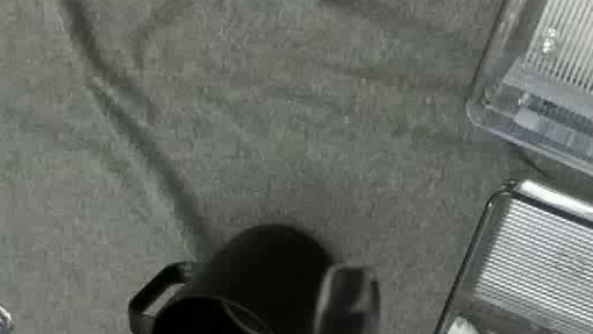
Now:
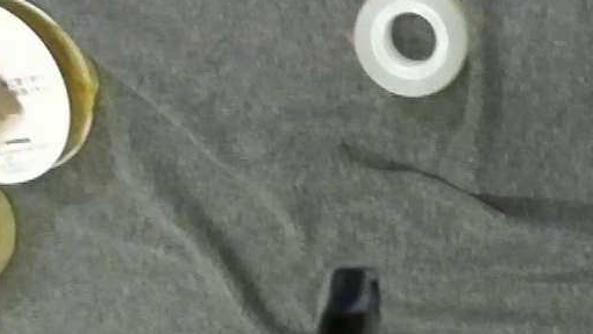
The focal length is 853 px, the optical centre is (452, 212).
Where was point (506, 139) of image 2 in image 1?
out of view
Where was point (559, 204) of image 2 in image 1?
[371, 2]
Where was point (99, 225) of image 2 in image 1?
out of view
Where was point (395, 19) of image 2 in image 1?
out of view
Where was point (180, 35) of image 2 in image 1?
out of view
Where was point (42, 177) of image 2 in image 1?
out of view
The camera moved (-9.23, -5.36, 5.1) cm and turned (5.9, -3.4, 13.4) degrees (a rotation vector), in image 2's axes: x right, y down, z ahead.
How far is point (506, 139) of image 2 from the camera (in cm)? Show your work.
Same point in image 1: out of view, so can't triangulate
Estimated depth ≈ 42.8 cm
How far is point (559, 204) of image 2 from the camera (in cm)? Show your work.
Same point in image 1: (371, 2)
Lens distortion: small
With the camera's turn undone = (371, 2) rotated by (-5.9, 3.4, -13.4) degrees = (387, 111)
Disparity in x = 387 − 559 = -172 px
Pixels from centre = 387 − 452 = -65 px
Depth = (focal length × move right − pixels from centre × move ahead) / disparity = (853 × (-9.23) − (-65) × 5.1) / (-172) = (-7873.19 − (-331.5)) / (-172) = -7541.69 / (-172) = 43.8 cm
